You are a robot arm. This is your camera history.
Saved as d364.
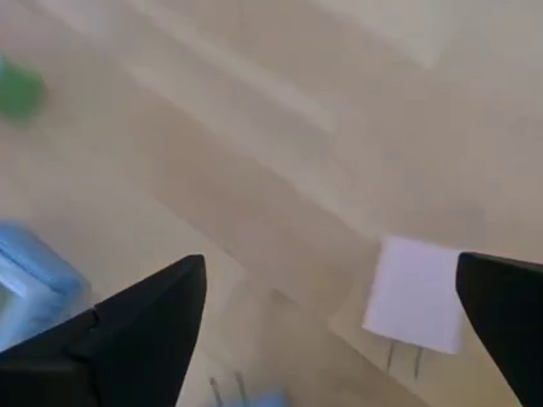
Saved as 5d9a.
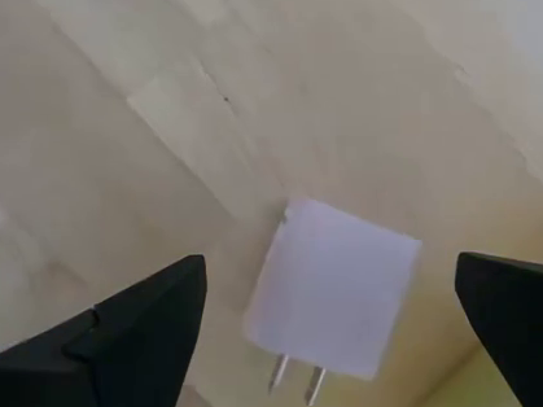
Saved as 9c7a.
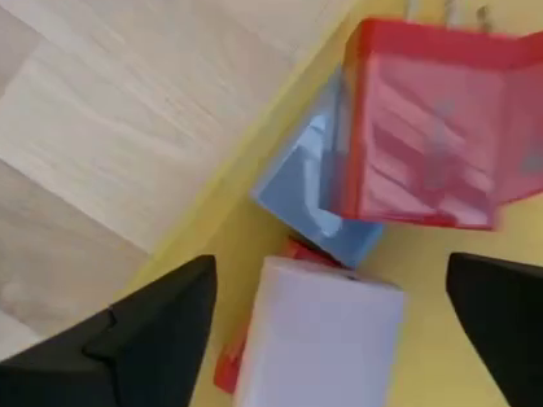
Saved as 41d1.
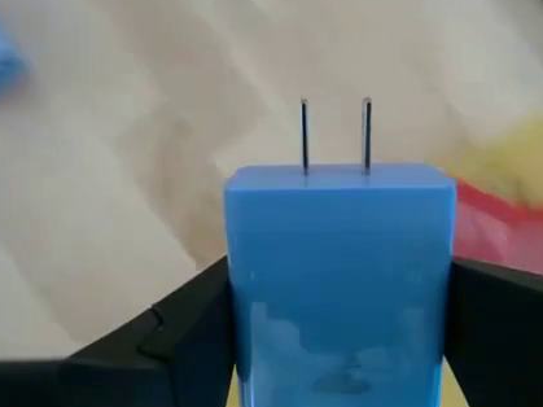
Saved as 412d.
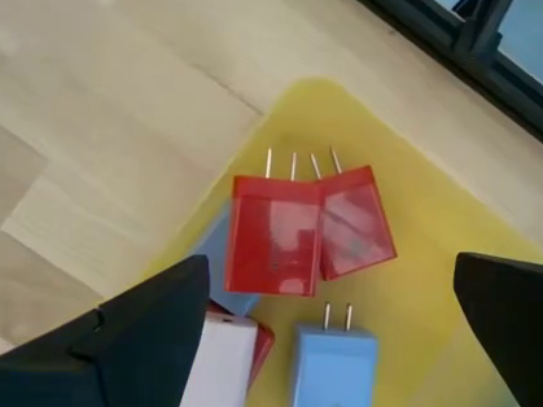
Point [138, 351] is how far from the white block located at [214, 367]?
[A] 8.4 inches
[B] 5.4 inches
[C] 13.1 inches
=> B
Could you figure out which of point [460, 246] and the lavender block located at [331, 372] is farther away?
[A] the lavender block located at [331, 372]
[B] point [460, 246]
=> B
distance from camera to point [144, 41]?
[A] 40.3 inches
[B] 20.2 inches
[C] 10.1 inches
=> C
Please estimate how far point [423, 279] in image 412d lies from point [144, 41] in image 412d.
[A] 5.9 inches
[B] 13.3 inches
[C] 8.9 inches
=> C
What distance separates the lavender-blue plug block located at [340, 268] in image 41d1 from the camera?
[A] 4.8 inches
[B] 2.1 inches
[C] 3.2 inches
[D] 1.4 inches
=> C
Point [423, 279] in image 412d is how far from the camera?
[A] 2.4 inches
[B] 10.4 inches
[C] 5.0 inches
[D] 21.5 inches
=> B
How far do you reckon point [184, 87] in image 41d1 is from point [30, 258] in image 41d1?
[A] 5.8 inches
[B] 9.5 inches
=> A
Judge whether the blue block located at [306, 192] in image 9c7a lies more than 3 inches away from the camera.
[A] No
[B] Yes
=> B
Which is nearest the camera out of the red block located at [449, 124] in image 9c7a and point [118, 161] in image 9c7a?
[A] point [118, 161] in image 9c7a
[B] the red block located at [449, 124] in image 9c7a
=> B
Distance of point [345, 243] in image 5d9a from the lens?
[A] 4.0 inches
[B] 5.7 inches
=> B
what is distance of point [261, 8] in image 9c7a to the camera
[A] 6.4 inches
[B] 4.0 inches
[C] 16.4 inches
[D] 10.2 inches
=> A
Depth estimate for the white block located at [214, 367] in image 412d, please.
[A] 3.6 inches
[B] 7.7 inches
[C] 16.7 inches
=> B
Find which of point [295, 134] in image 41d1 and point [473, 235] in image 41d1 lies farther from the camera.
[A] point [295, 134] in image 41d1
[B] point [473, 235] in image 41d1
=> A
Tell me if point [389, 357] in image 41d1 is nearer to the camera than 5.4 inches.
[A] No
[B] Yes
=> B
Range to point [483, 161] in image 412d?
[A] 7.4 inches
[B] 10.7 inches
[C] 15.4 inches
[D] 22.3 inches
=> B
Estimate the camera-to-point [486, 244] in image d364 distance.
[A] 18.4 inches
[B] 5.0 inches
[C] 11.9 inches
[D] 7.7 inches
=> D
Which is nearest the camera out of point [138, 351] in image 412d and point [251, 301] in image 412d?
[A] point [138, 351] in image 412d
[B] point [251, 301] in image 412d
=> A
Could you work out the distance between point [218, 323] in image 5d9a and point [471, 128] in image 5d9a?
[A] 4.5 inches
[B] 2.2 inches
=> A
